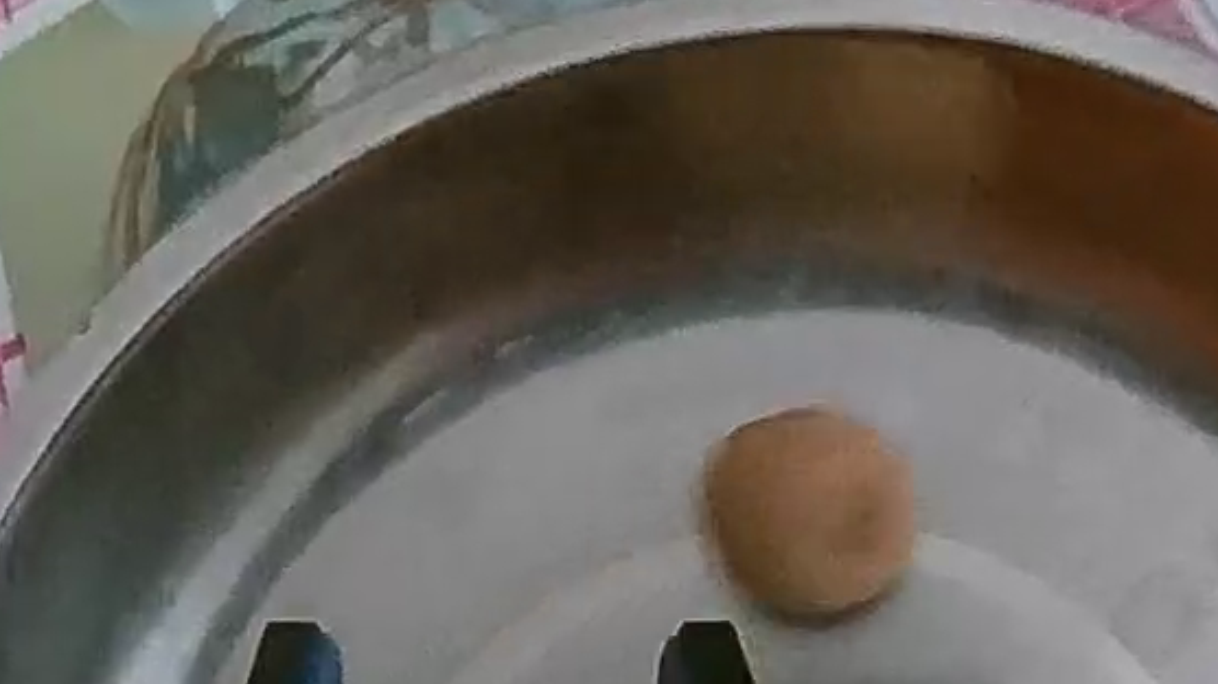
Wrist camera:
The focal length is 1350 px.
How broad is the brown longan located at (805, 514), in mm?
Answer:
28
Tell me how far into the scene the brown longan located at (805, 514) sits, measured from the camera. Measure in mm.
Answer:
165
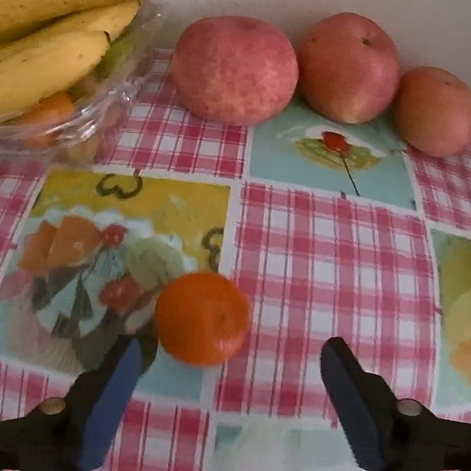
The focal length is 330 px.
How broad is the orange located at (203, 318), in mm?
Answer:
40
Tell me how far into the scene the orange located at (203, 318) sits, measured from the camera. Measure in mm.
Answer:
124
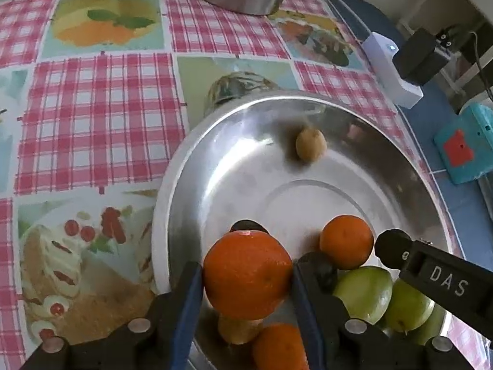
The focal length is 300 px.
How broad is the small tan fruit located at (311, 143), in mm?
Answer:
26
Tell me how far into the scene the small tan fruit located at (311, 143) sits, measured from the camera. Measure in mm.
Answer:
217
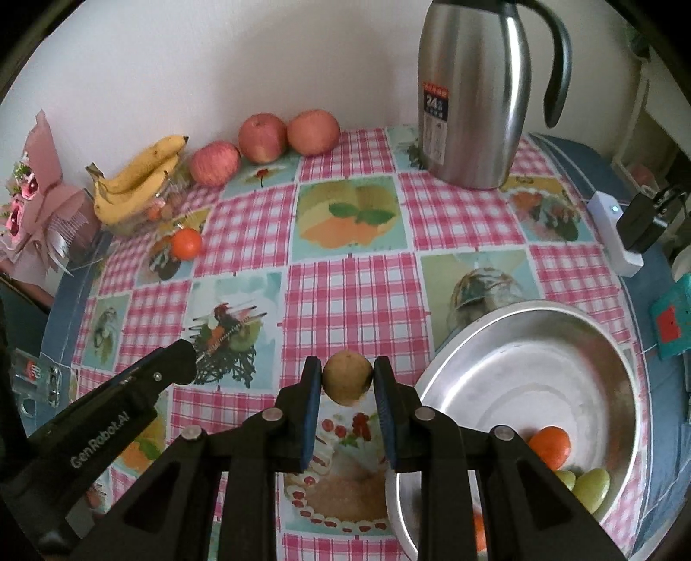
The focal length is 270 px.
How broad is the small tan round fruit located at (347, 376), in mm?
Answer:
23
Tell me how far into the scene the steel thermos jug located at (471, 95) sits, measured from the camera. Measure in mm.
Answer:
175
